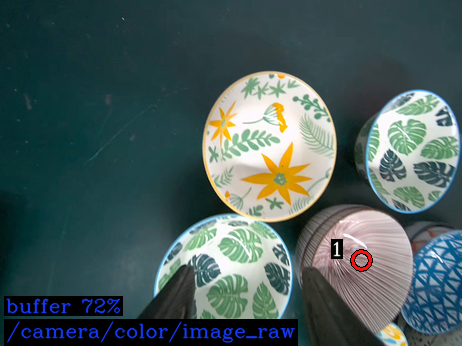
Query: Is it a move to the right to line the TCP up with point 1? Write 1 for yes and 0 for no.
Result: 1
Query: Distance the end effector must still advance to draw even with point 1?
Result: About 9.0 centimetres
